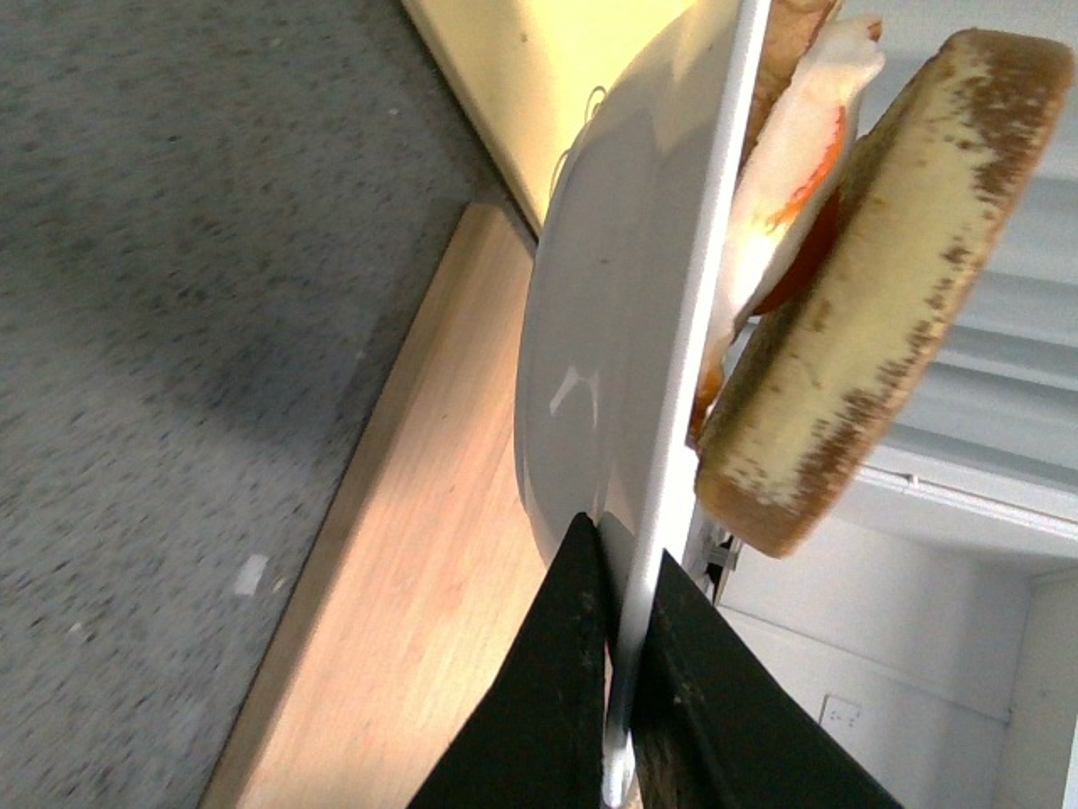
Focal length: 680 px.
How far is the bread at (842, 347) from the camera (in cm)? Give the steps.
Real size ≈ 8.8 cm
Opposite edges: (739, 537), (1012, 35)
Apparent size = √((1012 − 739)² + (537 − 35)²) = 571 px
Depth = focal length × real size / apparent size = 680 × 8.8 / 571 = 10.5 cm
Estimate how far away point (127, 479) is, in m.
0.165
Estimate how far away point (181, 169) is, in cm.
15.8
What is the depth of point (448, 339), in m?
0.259
